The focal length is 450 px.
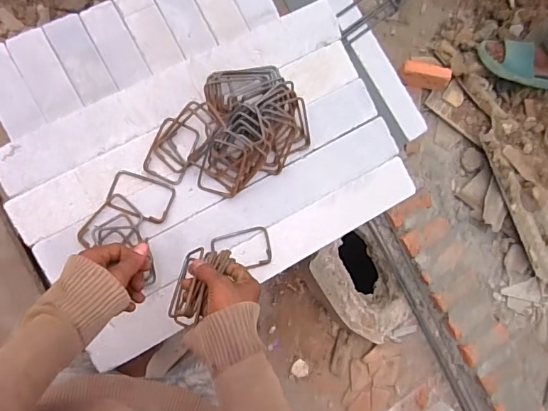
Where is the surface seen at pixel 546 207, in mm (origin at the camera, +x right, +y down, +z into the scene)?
(872, 6, 1462)

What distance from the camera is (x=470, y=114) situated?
1.48 metres

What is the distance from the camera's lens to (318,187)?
2.488ft

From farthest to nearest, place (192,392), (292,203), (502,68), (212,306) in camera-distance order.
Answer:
(502,68) > (292,203) > (192,392) > (212,306)

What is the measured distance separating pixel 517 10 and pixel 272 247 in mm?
1339

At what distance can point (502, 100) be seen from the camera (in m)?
1.50

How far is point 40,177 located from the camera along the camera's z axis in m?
0.67

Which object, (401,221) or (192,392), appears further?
(401,221)

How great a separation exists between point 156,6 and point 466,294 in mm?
1214

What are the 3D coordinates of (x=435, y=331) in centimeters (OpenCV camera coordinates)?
(51.7, 40.2, 145.7)

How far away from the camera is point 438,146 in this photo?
149.6cm

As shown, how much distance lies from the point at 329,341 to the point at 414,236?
0.42 meters

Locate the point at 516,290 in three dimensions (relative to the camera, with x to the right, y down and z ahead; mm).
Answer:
(805, 282, 1514)

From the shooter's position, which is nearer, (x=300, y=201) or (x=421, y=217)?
(x=300, y=201)

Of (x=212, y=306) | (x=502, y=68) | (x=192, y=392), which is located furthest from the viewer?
(x=502, y=68)

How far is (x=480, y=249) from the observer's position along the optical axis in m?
1.51

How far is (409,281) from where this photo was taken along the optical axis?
1.45 meters

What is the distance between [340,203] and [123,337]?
0.41m

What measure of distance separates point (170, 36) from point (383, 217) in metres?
0.85

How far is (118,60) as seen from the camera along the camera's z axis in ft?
2.89

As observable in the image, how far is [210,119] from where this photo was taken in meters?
0.69

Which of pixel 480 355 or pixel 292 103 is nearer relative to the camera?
pixel 292 103

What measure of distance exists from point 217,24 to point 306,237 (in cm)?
48.4
